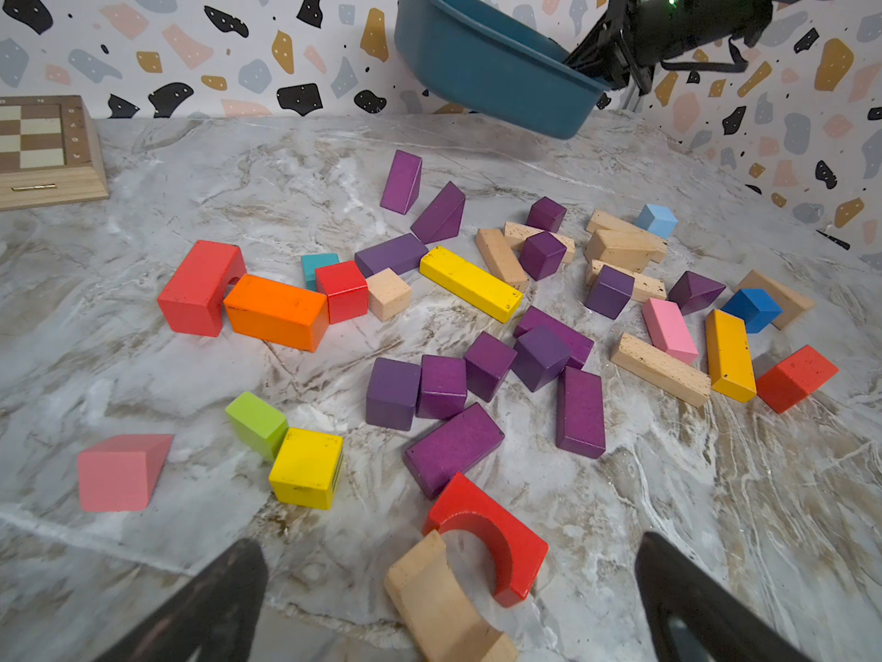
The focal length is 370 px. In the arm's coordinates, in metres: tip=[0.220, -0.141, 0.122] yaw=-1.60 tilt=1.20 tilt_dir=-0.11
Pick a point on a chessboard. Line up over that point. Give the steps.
Chessboard: at (14, 150)
Going straight down, the gripper lands at: (410, 613)
Gap right in the picture ≈ -0.322 m
Gap up in the picture ≈ 0.265 m
Picture right, in the arm's axes = (cos(yaw), sin(yaw)) = (cos(-1.60), sin(-1.60)) = (-0.029, -1.000)
Picture up, in the arm's axes = (-sin(yaw), cos(yaw)) = (1.000, -0.029)
Move = gap right · picture right + gap up · picture up = -0.322 · (-0.029, -1.000) + 0.265 · (1.000, -0.029) = (0.274, 0.314) m
Target = tip + move = (0.220, -0.141) + (0.274, 0.314) = (0.494, 0.173) m
Distance to move = √(0.274² + 0.314²) = 0.417 m
Lined up to begin with (within 0.02 m)? 0.417 ≥ 0.02, so no
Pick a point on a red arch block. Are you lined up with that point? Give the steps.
Red arch block: at (466, 511)
Going straight down, the gripper lands at: (410, 613)
Gap right in the picture ≈ 0.024 m
Gap up in the picture ≈ 0.038 m
Picture right, in the arm's axes = (cos(yaw), sin(yaw)) = (cos(-1.60), sin(-1.60)) = (-0.029, -1.000)
Picture up, in the arm's axes = (-sin(yaw), cos(yaw)) = (1.000, -0.029)
Move = gap right · picture right + gap up · picture up = 0.024 · (-0.029, -1.000) + 0.038 · (1.000, -0.029) = (0.037, -0.025) m
Target = tip + move = (0.220, -0.141) + (0.037, -0.025) = (0.257, -0.166) m
Distance to move = √(0.037² + (-0.025)²) = 0.045 m
Lined up (within 0.02 m)? 0.045 ≥ 0.02, so no
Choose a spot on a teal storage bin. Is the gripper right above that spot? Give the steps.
Teal storage bin: at (473, 53)
Going straight down, the gripper lands at: (410, 613)
Gap right in the picture ≈ 0.016 m
Gap up in the picture ≈ 0.366 m
Picture right, in the arm's axes = (cos(yaw), sin(yaw)) = (cos(-1.60), sin(-1.60)) = (-0.029, -1.000)
Picture up, in the arm's axes = (-sin(yaw), cos(yaw)) = (1.000, -0.029)
Move = gap right · picture right + gap up · picture up = 0.016 · (-0.029, -1.000) + 0.366 · (1.000, -0.029) = (0.366, -0.027) m
Target = tip + move = (0.220, -0.141) + (0.366, -0.027) = (0.586, -0.168) m
Distance to move = √(0.366² + (-0.027)²) = 0.367 m
Lined up (within 0.02 m)? 0.367 ≥ 0.02, so no
